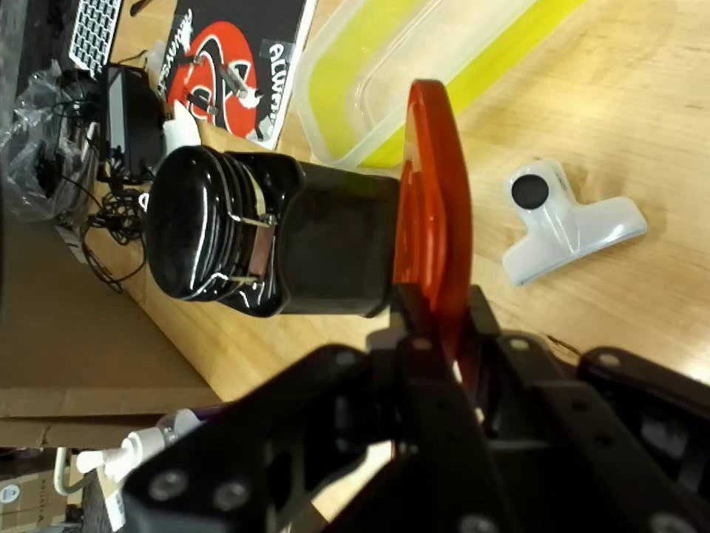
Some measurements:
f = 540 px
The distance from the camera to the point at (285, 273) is 38.4 centimeters.
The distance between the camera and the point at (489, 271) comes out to 40.5 centimeters.
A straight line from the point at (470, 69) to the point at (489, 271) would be 14.3 centimeters long.
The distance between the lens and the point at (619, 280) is 34.2 centimeters.
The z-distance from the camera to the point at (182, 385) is 65.7 centimeters.
